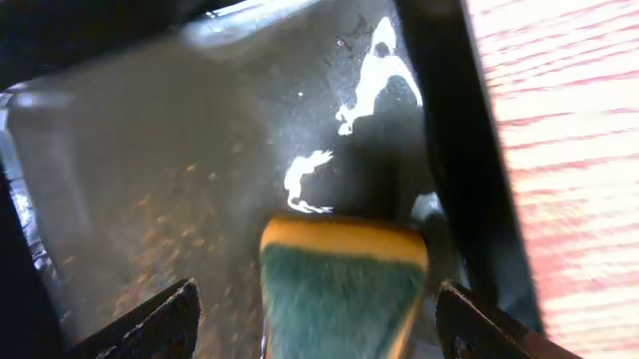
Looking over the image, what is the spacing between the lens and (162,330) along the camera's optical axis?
74 mm

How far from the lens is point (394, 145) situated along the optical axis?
118mm

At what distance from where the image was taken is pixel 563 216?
0.12 metres

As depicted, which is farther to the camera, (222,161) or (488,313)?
(222,161)

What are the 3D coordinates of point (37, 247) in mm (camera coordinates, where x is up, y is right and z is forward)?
(-30, -121, 139)

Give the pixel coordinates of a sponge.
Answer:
[343, 289]

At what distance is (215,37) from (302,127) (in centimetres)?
4.8

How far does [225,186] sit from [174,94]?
42 mm

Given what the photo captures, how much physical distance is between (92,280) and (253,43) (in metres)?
0.12

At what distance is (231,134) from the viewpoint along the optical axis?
0.13 meters

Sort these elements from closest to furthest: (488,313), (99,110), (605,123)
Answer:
(488,313) → (605,123) → (99,110)

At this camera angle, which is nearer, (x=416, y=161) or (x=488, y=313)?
(x=488, y=313)

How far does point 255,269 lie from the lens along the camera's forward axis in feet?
0.42

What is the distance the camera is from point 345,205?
122mm

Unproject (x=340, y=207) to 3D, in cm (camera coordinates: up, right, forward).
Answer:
(-1.1, 0.9, 12.3)

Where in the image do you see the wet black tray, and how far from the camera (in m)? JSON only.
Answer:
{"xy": [150, 179], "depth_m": 0.132}

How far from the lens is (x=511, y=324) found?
6.6 cm

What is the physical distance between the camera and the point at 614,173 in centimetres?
11.3
